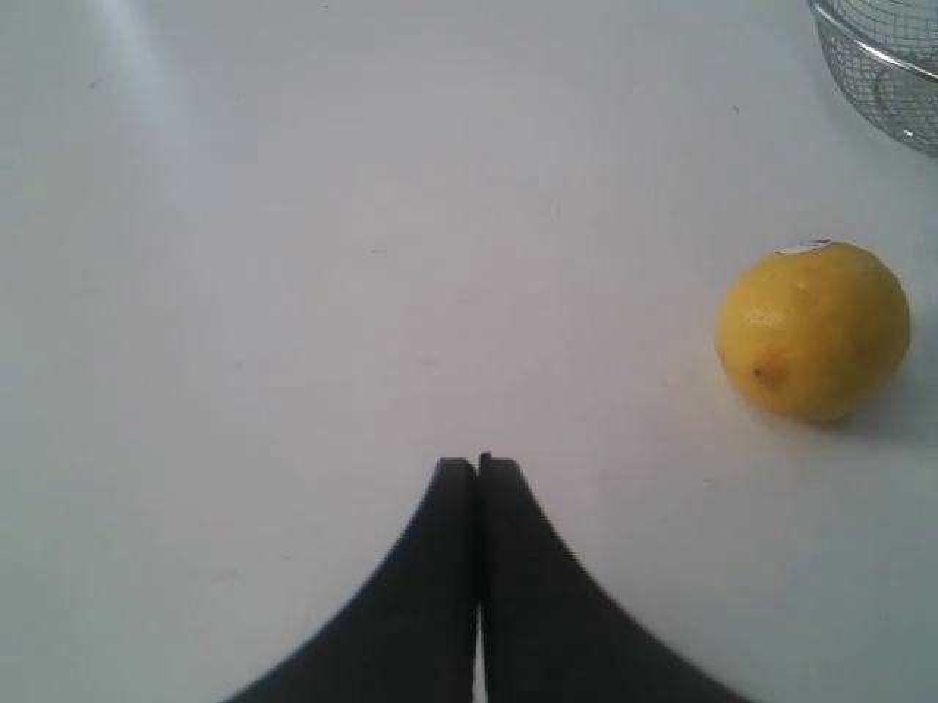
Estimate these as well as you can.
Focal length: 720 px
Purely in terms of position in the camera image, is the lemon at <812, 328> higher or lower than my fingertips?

higher

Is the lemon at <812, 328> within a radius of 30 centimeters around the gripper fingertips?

yep

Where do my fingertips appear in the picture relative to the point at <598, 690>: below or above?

above

